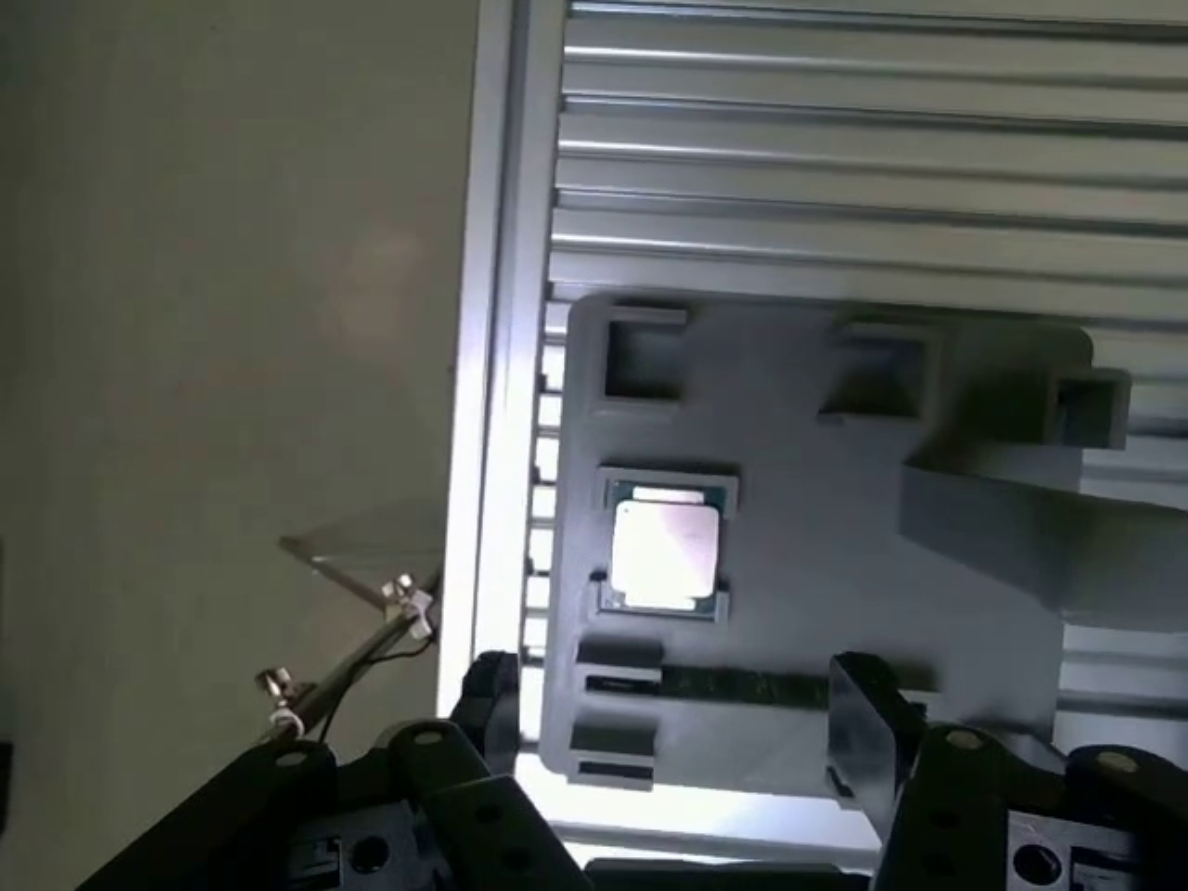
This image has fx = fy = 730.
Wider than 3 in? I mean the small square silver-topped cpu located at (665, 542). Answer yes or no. no
